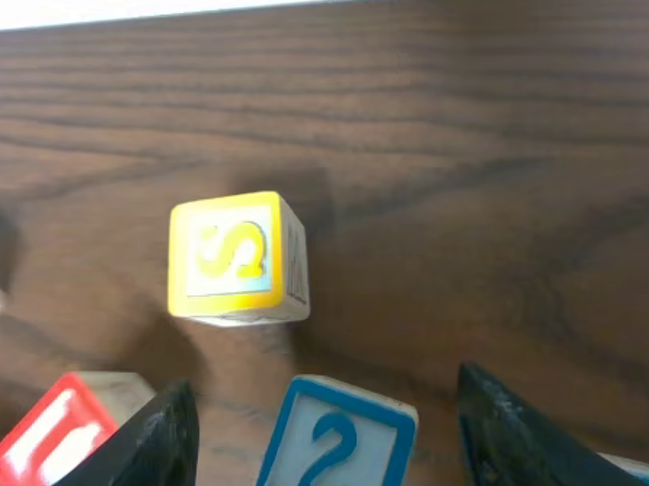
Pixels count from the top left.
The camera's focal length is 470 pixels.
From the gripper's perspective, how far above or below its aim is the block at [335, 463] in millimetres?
Moving 13 mm down aligns it.
